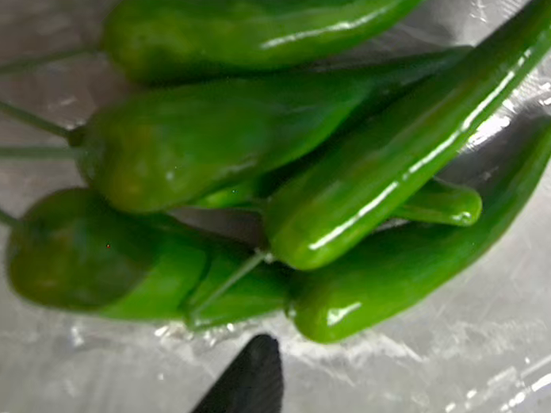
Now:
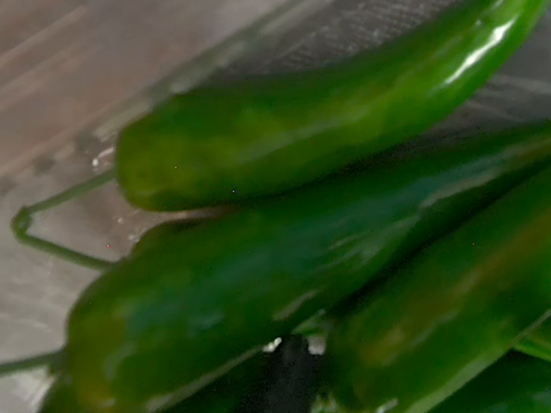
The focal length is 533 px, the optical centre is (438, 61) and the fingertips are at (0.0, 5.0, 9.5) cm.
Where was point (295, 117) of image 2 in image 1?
[278, 15]
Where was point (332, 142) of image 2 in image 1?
[306, 37]
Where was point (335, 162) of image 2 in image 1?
[296, 56]
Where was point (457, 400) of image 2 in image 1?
[360, 250]
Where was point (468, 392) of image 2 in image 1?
[368, 246]
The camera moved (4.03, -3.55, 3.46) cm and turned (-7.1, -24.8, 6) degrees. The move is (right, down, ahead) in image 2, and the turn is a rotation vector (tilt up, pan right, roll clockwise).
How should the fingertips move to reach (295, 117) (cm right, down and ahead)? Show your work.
Match in image 1: (278, 15)
Lens distortion: small
Without the rotation = (278, 15) rotated by (7.1, 24.8, -6) degrees = (506, -46)
Parallax in x = 506 - 295 = 211 px
Pixels from centre = 506 - 438 = 68 px
Depth = (focal length × move right - pixels from centre × move ahead) / parallax = (533 × 4.03 - 68 × 3.46) / 211 = (2147.99 - 235.28) / 211 = 1912.71 / 211 = 9.1 cm
Right of the camera = (x - centre x) × depth / focal length = (295 - 438) × 9.1 / 533 = -2.4 cm
Down from the camera = (y - centre y) × depth / focal length = (117 - 61) × 9.1 / 533 = 1.0 cm
Offset = (right, down, depth) - fingertips = (-2.4, 1.0, 9.1) - (0.0, 5.0, 9.5) = (-2.4, -4.0, -0.4) cm
Between the fingers? no
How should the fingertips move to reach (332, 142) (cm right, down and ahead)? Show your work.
Match in image 1: (306, 37)
Lens distortion: small
Without the rotation = (306, 37) rotated by (7.1, 24.8, -6) degrees = (535, -28)
Parallax in x = 535 - 332 = 203 px
Pixels from centre = 535 - 438 = 97 px
Depth = (focal length × move right - pixels from centre × move ahead) / parallax = (533 × 4.03 - 97 × 3.46) / 203 = (2147.99 - 335.62) / 203 = 1812.37 / 203 = 8.9 cm
Right of the camera = (x - centre x) × depth / focal length = (332 - 438) × 8.9 / 533 = -1.8 cm
Down from the camera = (y - centre y) × depth / focal length = (142 - 61) × 8.9 / 533 = 1.4 cm
Offset = (right, down, depth) - fingertips = (-1.8, 1.4, 8.9) - (0.0, 5.0, 9.5) = (-1.8, -3.6, -0.6) cm
Between the fingers? no
